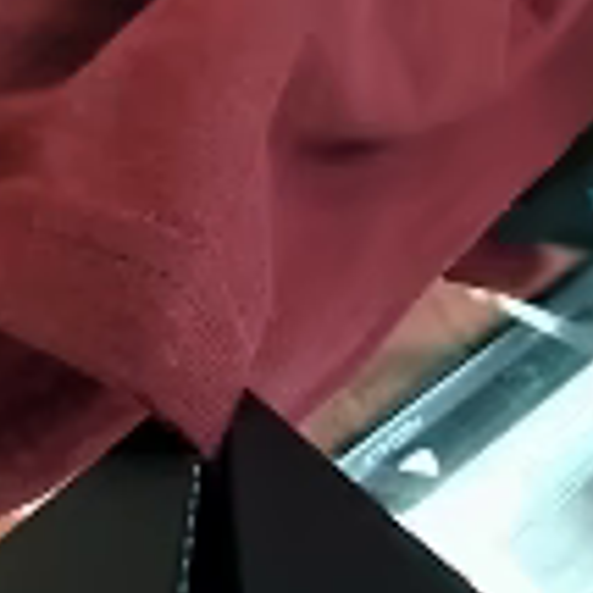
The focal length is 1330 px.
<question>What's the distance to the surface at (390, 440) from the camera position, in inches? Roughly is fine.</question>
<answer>19 inches</answer>
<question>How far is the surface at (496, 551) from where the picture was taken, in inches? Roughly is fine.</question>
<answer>20 inches</answer>
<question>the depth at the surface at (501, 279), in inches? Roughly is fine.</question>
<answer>19 inches</answer>
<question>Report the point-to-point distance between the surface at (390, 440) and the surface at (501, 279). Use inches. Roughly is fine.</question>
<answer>3 inches</answer>
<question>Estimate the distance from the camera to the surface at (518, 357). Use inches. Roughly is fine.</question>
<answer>20 inches</answer>
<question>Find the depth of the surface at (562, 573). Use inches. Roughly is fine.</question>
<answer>21 inches</answer>
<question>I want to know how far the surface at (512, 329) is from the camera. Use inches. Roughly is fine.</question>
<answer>20 inches</answer>
